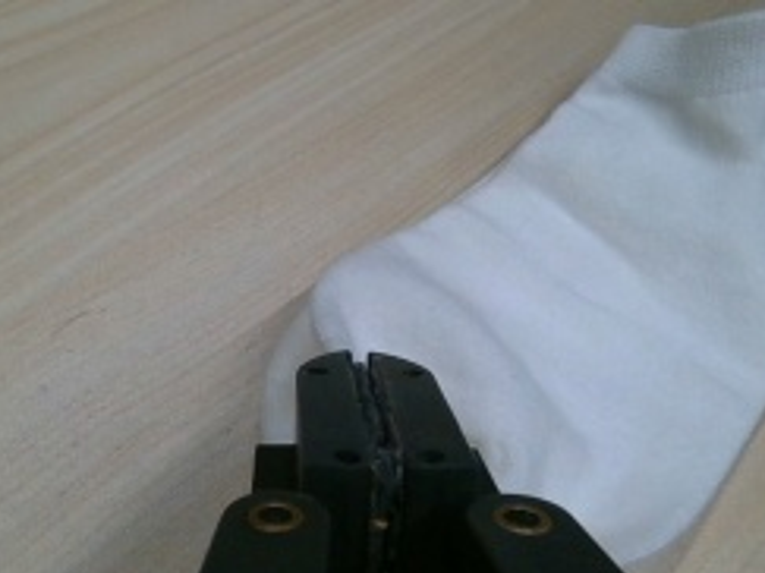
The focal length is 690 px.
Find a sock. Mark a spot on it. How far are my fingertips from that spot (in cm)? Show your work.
Where the fingertips would meet: pixel (360, 423), depth: about 11.4 cm
Sock: pixel (609, 297), depth: about 15.4 cm
Forward = object depth - fingertip depth = 15.4 - 11.4 = 4.0 cm
Right of the fingertips: about 6.0 cm
Down from the fingertips: about -2.6 cm
Distance = sqrt(forward^2 + right^2 + down^2) = sqrt(4.0^2 + 6.0^2 + (-2.6)^2) = 7.7 cm
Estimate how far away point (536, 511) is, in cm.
7.1
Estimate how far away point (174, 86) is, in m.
0.176
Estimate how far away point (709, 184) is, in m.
0.163
